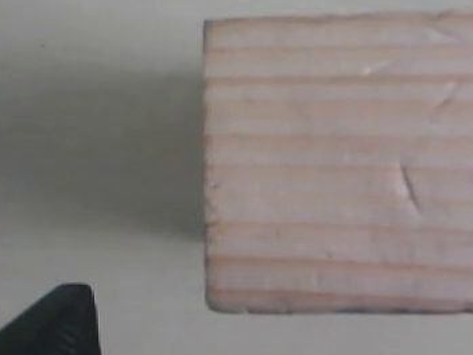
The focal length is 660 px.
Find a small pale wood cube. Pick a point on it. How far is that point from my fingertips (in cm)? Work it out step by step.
Where the fingertips would meet: pixel (299, 331), depth ≈ 12.0 cm
Small pale wood cube: pixel (360, 170), depth ≈ 9.9 cm
Forward = object depth - fingertip depth = 9.9 - 12.0 = -2.1 cm
Right of the fingertips ≈ 0.9 cm
Down from the fingertips ≈ -3.0 cm
Straight-line distance = √(forward² + right² + down²) = √((-2.1)² + 0.9² + (-3.0)²) = 3.8 cm
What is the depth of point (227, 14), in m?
0.307
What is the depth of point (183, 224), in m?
0.301
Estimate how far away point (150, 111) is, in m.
0.306
